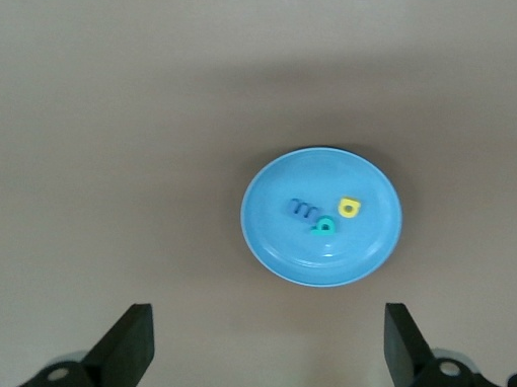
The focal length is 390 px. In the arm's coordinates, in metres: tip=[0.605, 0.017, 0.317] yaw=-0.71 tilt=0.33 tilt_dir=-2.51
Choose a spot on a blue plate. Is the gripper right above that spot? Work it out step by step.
Blue plate: pixel (283, 250)
Where the gripper would land: (306, 107)
Gap right in the image ≈ -0.032 m
Gap up in the image ≈ -0.191 m
Image right, in the arm's axes = (cos(yaw), sin(yaw)) = (cos(-0.71), sin(-0.71)) = (0.758, -0.652)
Image up, in the arm's axes = (-sin(yaw), cos(yaw)) = (0.652, 0.758)
Move = gap right · image right + gap up · image up = -0.032 · (0.758, -0.652) + (-0.191) · (0.652, 0.758) = (-0.149, -0.124) m
Target = tip + move = (0.605, 0.017) + (-0.149, -0.124) = (0.456, -0.107) m
Distance to move = √((-0.149)² + (-0.124)²) = 0.194 m
Lined up (within 0.02 m)? 0.194 ≥ 0.02, so no
